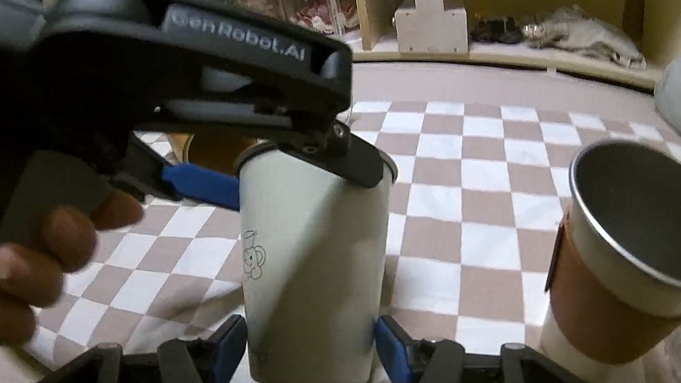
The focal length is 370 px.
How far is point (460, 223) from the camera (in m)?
0.243
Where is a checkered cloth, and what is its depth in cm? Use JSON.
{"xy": [470, 189], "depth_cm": 26.5}
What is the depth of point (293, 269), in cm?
12.5
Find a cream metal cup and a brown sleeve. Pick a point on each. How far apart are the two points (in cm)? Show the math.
Cream metal cup: pixel (314, 269), depth ≈ 12.4 cm
Brown sleeve: pixel (605, 316), depth ≈ 10.5 cm
Gap across the image ≈ 11.1 cm
Depth gap = 12.4 - 10.5 = 1.9 cm
Distance = √(gap across the image² + depth gap²) = √(11.1² + 1.9²) = 11.3 cm
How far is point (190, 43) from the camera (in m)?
0.071
